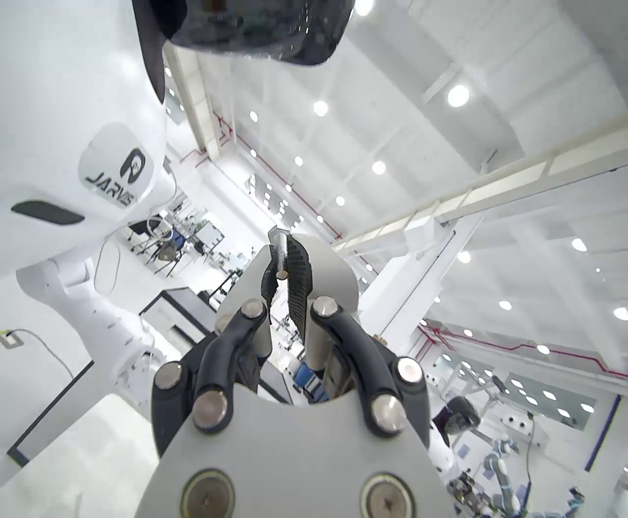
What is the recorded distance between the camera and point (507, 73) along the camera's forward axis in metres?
3.161

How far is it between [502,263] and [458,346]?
3357 millimetres

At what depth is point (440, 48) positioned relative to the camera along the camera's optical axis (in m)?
3.419

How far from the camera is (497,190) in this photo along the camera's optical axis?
3.973 meters

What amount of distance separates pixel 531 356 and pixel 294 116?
8892mm

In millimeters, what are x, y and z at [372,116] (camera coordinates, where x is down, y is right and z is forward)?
(-2676, 1407, 4562)

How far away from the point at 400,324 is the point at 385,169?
11.594ft

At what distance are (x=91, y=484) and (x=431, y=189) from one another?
20.043 ft

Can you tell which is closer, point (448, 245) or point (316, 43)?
point (316, 43)

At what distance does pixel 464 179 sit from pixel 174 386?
5771 millimetres

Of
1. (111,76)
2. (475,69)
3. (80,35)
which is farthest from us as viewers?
(475,69)

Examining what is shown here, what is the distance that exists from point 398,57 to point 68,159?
531.9cm

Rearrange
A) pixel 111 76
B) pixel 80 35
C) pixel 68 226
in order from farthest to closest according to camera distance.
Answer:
pixel 68 226
pixel 111 76
pixel 80 35

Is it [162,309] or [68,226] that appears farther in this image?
[162,309]

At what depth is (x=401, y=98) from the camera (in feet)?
13.068

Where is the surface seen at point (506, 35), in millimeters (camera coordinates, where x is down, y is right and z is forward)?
(-2986, 2834, 2822)

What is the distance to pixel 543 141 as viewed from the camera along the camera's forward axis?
3.502 m

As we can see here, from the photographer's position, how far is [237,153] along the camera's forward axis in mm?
7556

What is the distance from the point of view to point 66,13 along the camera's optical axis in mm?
132

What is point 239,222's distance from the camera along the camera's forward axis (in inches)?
285.81

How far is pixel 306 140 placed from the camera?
20.041 feet

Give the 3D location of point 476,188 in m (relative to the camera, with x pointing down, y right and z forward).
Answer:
(-1.268, 3.478, 4.484)

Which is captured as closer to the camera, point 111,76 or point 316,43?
point 111,76
